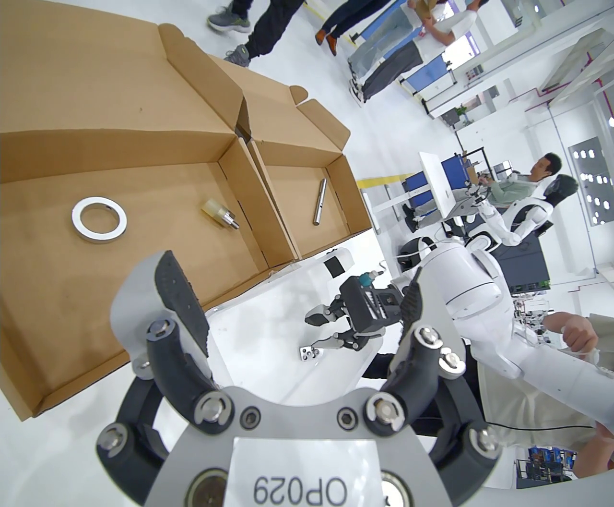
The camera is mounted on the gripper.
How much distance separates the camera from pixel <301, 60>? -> Depth: 200.7 cm.
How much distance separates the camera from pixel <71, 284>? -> Depth: 21.6 cm.
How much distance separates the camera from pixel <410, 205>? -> Depth: 291.1 cm.
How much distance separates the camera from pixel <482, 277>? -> Depth: 30.9 cm.
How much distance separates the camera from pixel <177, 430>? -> Depth: 24.4 cm.
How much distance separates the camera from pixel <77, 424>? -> Depth: 19.0 cm.
